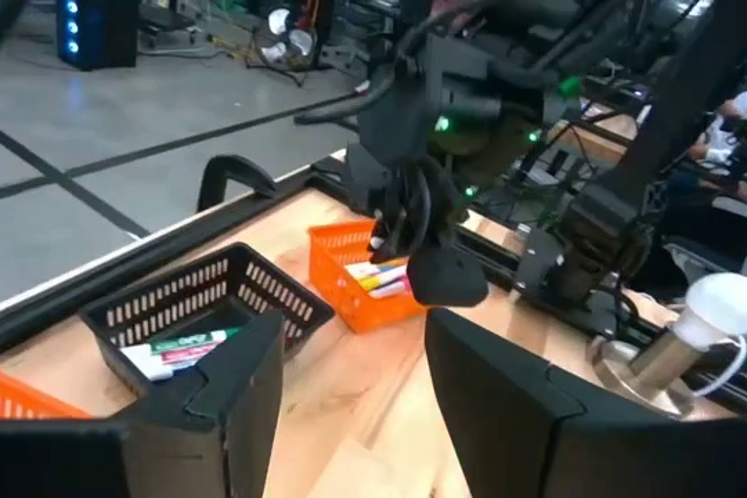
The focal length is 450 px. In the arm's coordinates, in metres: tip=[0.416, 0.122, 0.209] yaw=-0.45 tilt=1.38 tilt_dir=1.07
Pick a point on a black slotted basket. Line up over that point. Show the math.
Black slotted basket: pixel (206, 298)
Where the gripper would land: below the image
Error right in the image ≈ -0.066 m
Error up in the image ≈ 0.231 m
Image right, in the arm's axes = (cos(yaw), sin(yaw)) = (cos(-0.45), sin(-0.45)) = (0.900, -0.435)
Image up, in the arm's axes = (-sin(yaw), cos(yaw)) = (0.435, 0.900)
Move = error right × image right + error up × image up = -0.066 × (0.900, -0.435) + 0.231 × (0.435, 0.900) = (0.041, 0.237) m
Target = tip + move = (0.416, 0.122) + (0.041, 0.237) = (0.457, 0.359) m
Distance to move = √(0.041² + 0.237²) = 0.241 m
Lined up before the move (within 0.02 m)? 0.241 ≥ 0.02, so no
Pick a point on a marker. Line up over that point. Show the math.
Marker: pixel (385, 277)
Where the gripper would land: below the image
Error right in the image ≈ 0.109 m
Error up in the image ≈ 0.322 m
Image right, in the arm's axes = (cos(yaw), sin(yaw)) = (cos(-0.45), sin(-0.45)) = (0.900, -0.435)
Image up, in the arm's axes = (-sin(yaw), cos(yaw)) = (0.435, 0.900)
Move = error right × image right + error up × image up = 0.109 × (0.900, -0.435) + 0.322 × (0.435, 0.900) = (0.238, 0.242) m
Target = tip + move = (0.416, 0.122) + (0.238, 0.242) = (0.654, 0.364) m
Distance to move = √(0.238² + 0.242²) = 0.339 m
Lined up before the move (within 0.02 m)? 0.339 ≥ 0.02, so no
